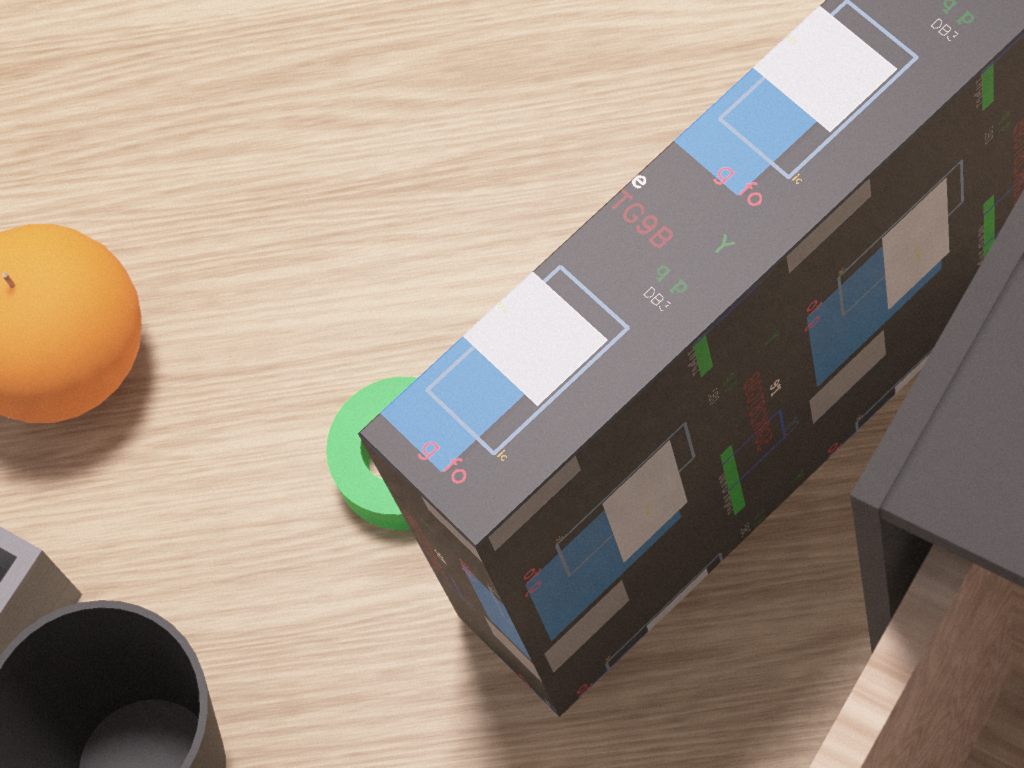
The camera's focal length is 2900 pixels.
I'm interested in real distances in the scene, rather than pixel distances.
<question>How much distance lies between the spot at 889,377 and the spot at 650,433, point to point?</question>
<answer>18.2 centimetres</answer>
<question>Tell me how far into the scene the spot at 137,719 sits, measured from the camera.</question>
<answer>117.3 centimetres</answer>
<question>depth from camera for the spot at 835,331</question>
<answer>107.7 centimetres</answer>
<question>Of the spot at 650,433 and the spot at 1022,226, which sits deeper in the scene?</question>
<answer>the spot at 650,433</answer>
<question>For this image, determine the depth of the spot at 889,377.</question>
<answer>116.0 centimetres</answer>
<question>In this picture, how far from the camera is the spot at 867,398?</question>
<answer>115.8 centimetres</answer>
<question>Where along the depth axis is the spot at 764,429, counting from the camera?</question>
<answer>109.4 centimetres</answer>
